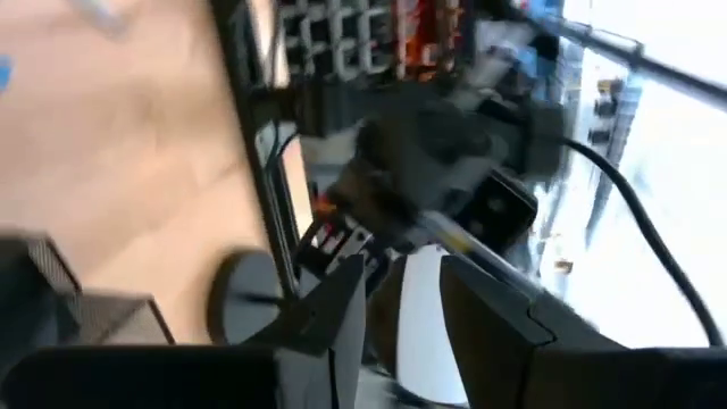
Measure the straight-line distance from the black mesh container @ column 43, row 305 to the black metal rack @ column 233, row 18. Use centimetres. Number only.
37.3

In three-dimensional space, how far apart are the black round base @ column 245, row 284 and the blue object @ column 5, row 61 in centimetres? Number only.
34.5

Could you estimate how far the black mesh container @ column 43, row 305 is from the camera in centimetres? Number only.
26.9

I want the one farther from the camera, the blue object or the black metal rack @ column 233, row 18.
black metal rack

